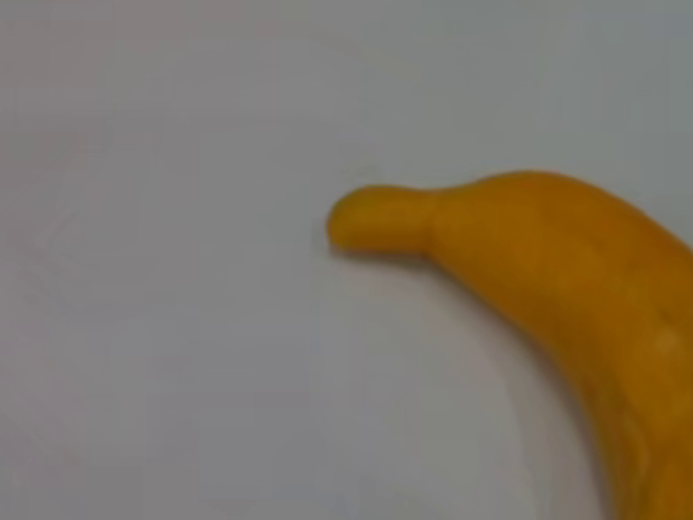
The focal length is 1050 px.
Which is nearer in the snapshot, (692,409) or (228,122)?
(692,409)

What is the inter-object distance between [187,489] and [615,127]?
0.512ft

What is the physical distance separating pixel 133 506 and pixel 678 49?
208 mm

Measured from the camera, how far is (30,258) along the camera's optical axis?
0.27m

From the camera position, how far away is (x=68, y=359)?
25.7 centimetres

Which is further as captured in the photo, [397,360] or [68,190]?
[68,190]

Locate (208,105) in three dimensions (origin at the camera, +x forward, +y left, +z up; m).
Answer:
(0.306, 0.040, 0.045)

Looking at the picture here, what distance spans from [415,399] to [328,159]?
7.8 centimetres

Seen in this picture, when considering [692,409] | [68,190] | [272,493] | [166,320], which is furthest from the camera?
[68,190]

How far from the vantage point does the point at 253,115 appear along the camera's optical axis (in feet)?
1.00

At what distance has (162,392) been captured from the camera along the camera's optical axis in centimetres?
25.1

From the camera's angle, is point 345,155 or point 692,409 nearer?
point 692,409

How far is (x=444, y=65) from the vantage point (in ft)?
1.04

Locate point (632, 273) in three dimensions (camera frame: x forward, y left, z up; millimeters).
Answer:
(225, -62, -3)

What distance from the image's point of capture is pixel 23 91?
30.9cm

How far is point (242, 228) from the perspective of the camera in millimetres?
279

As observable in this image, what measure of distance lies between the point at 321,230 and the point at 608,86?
10.1 centimetres

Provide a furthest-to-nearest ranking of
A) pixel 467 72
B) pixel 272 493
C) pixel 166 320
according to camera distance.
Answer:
pixel 467 72 → pixel 166 320 → pixel 272 493

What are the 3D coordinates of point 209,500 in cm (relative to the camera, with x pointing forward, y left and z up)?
(23.6, 2.9, -5.2)

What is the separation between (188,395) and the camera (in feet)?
0.82

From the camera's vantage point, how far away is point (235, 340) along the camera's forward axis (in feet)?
0.85

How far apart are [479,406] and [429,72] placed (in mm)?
112

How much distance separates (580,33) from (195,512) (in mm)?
187
